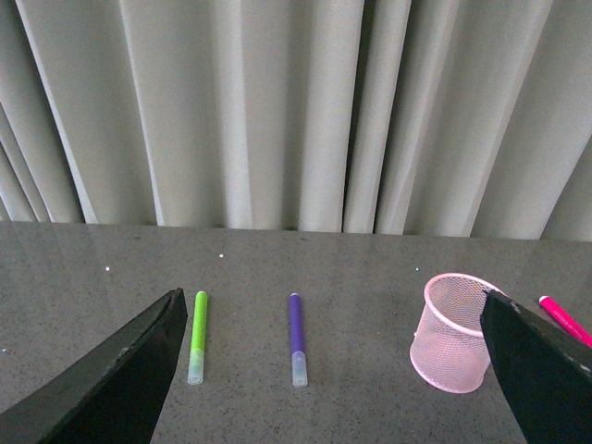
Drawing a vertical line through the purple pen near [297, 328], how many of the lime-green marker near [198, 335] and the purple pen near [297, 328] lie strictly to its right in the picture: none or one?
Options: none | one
none
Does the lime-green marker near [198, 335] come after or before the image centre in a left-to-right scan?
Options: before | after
before
